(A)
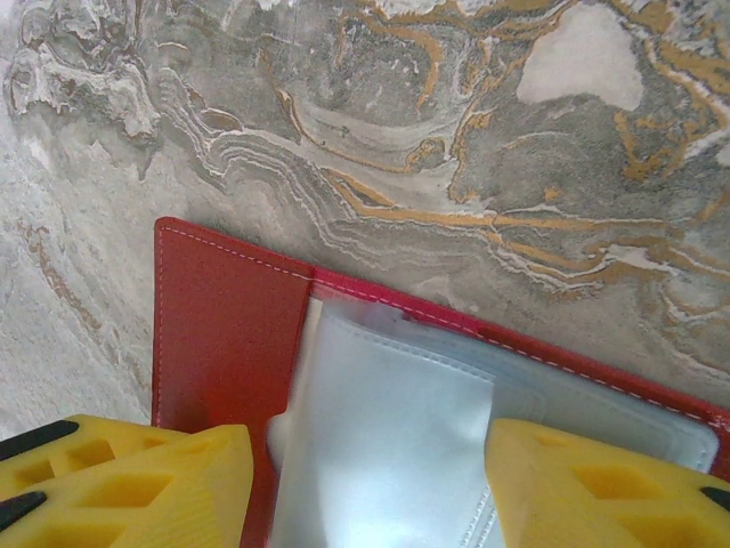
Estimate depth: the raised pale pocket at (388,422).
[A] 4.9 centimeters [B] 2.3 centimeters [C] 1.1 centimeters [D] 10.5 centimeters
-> [D]
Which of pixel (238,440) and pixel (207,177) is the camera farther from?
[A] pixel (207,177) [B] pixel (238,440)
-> [A]
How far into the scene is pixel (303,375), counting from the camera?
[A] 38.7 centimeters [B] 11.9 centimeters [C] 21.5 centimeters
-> [B]
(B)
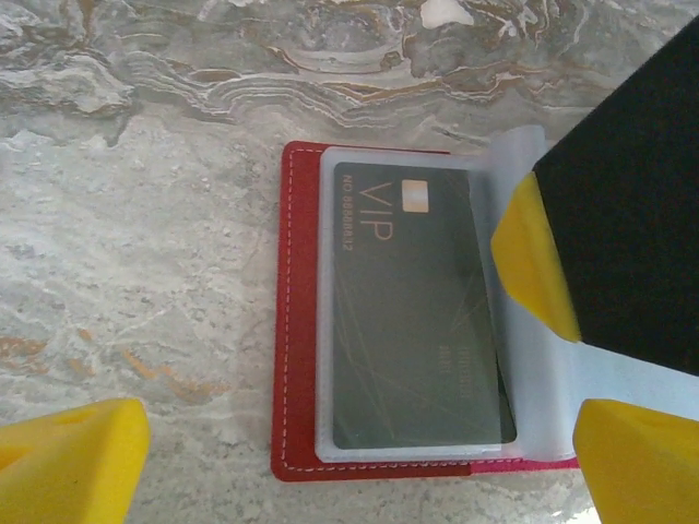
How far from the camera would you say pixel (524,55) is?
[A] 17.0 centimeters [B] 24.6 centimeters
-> [A]
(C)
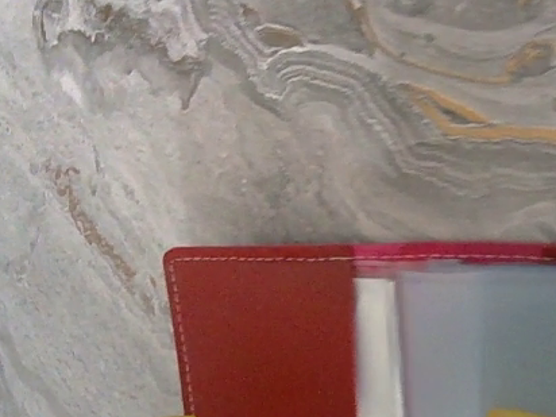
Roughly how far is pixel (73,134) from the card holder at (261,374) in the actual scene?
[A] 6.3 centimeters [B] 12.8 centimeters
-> [B]
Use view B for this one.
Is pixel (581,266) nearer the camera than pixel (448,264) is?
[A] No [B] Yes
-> [B]
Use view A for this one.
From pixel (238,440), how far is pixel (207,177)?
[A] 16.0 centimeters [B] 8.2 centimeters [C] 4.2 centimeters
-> [B]
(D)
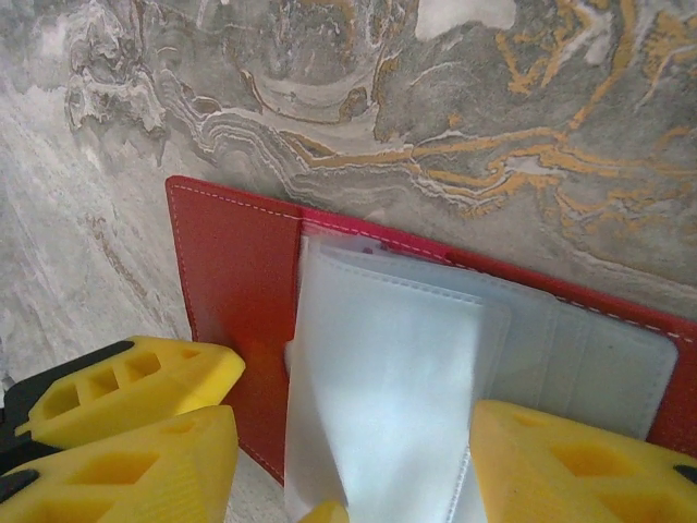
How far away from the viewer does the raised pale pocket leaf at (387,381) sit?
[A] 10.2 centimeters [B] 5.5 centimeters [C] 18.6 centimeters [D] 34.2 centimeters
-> [A]
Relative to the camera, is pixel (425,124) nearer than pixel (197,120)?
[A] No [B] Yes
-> [B]
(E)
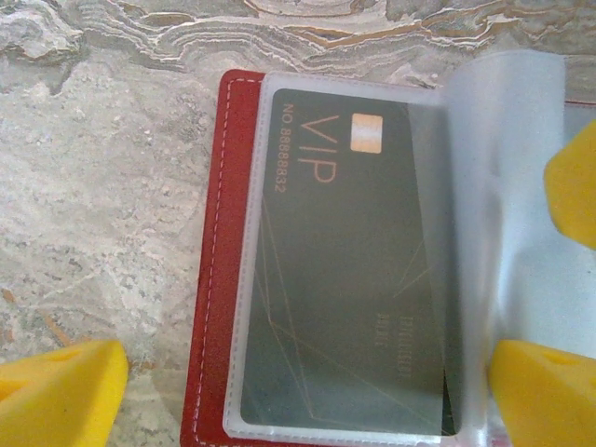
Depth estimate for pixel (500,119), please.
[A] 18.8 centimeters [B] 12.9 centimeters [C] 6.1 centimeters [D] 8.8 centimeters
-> [D]
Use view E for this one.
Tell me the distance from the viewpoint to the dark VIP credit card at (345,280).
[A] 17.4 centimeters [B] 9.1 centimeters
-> [B]
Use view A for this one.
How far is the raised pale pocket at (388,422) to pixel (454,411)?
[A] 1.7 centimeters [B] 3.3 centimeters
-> [A]
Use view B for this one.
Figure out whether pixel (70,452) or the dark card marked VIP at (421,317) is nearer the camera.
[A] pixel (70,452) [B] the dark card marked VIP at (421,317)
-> [A]
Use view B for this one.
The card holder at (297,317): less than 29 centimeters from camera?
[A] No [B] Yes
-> [B]
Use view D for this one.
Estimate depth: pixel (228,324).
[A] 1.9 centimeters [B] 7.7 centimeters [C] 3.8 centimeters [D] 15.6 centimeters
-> [D]
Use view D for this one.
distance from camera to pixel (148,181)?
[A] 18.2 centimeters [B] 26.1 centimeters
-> [A]
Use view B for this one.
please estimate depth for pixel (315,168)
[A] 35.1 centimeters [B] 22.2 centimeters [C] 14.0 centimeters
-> [C]
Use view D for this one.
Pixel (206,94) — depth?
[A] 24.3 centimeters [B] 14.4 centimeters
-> [B]
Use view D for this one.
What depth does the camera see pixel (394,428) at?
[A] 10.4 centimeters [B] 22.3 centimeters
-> [A]
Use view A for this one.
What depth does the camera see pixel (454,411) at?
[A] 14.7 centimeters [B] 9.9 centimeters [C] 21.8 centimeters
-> [B]
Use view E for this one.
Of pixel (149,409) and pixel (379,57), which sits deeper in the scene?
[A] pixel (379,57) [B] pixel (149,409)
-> [A]
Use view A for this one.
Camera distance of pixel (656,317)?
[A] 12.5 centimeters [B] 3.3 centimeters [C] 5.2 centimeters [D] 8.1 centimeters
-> [D]
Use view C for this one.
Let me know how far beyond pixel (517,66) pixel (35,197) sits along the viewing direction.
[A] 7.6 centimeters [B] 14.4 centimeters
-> [B]
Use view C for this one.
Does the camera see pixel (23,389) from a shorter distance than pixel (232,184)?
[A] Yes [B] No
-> [B]
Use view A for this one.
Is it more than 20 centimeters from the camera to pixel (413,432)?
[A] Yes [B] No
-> [B]
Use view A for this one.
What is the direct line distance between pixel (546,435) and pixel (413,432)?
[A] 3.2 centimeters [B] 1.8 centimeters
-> [A]
